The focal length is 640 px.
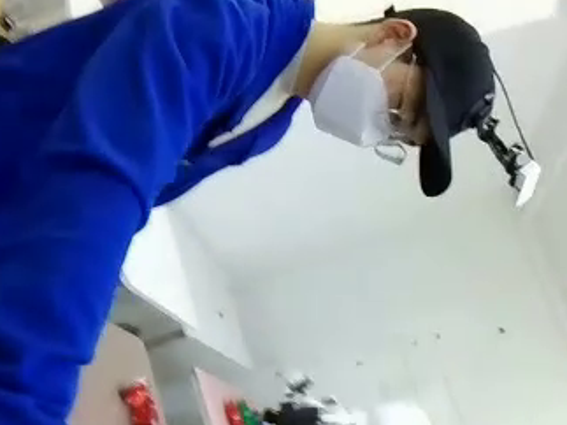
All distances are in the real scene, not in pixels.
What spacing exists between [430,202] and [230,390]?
1.629 meters

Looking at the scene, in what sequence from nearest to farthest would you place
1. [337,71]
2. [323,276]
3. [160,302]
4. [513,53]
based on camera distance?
[337,71]
[160,302]
[513,53]
[323,276]

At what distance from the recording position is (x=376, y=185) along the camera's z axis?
317.8 cm

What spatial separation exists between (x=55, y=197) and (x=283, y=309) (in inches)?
123.61

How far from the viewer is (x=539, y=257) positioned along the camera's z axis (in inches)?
135.79

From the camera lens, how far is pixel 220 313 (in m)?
2.605

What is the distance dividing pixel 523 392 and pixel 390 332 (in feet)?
2.681

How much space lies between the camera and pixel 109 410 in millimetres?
971

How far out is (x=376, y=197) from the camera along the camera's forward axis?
3.267 m

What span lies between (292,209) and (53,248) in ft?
8.979

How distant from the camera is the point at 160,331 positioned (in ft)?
6.727

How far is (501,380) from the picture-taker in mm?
3247

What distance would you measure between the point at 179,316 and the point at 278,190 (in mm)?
1379

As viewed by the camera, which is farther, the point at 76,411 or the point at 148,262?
the point at 148,262

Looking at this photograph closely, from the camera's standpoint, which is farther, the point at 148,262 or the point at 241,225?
the point at 241,225

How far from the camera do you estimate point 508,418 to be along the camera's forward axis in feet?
10.388

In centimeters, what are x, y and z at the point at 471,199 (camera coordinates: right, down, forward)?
(105.8, -9.1, 350.3)

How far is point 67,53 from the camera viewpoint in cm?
68.7

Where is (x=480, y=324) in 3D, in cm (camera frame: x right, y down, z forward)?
(108.9, 59.9, 336.8)

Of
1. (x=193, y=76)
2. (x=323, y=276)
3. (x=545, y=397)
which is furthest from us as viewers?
(x=323, y=276)

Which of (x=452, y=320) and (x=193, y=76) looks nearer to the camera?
(x=193, y=76)

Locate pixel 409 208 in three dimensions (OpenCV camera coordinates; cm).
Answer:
(69.0, -3.2, 344.7)

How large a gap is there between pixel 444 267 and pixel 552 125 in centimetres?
104.6
